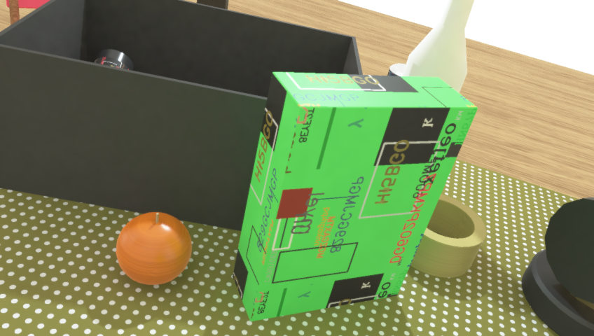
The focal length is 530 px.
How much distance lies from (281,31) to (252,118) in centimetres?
25.6

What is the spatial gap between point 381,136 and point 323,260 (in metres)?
0.135

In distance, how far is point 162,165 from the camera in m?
0.571

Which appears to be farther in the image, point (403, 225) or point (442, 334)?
point (442, 334)

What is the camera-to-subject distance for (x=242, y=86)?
79.6 cm

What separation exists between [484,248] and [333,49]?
34.0cm

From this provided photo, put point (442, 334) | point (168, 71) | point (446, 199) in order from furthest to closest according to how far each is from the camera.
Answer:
point (168, 71)
point (446, 199)
point (442, 334)

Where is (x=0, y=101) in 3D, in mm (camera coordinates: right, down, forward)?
(-298, -66, 536)

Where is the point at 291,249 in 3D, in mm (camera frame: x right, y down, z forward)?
(-5, 72, 471)

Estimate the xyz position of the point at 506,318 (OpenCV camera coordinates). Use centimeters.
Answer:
(23.0, 16.6, 58.5)

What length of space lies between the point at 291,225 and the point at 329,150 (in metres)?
0.077

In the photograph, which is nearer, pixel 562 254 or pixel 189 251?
pixel 189 251

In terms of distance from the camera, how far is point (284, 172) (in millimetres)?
419

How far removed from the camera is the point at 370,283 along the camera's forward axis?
547 mm

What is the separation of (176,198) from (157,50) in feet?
0.909

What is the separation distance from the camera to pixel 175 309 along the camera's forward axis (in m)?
0.503

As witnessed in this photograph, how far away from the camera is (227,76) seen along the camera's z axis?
0.788 m

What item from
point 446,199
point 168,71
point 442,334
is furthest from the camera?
point 168,71

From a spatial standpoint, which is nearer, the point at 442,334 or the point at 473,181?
the point at 442,334

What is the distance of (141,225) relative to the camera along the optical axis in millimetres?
496

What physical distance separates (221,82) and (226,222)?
0.265m

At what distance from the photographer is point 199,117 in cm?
53.9

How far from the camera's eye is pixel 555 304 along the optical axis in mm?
573
